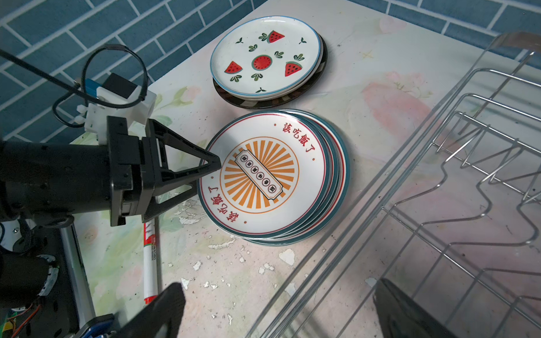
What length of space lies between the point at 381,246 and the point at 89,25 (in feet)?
2.06

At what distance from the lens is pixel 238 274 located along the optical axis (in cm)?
25.3

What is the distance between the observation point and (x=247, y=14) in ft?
1.94

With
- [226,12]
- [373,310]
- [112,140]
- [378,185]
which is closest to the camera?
[112,140]

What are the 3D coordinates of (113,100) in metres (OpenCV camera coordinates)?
(-0.168, -0.068, 0.219)

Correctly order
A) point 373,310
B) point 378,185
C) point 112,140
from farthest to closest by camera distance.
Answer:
point 378,185, point 373,310, point 112,140

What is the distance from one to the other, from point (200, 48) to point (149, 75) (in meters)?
0.15

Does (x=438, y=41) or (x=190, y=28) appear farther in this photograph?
(x=190, y=28)

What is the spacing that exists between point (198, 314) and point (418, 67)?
0.50 meters

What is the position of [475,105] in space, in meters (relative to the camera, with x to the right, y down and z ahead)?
(0.311, -0.090, 0.291)

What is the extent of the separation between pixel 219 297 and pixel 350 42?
485mm

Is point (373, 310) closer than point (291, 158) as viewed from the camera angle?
Yes

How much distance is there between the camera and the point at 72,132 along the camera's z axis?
0.48 meters

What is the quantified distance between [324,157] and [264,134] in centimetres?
9.8

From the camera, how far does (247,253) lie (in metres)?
0.26

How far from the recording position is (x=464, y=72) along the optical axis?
0.32 metres

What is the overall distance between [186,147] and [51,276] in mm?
277

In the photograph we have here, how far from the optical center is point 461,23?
35.9 cm

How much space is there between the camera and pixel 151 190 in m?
0.19

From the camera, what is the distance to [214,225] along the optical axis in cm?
29.0

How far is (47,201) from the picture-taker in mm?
158

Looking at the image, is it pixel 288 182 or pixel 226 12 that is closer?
pixel 288 182

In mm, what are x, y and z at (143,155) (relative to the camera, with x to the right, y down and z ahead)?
(-124, -12, 196)
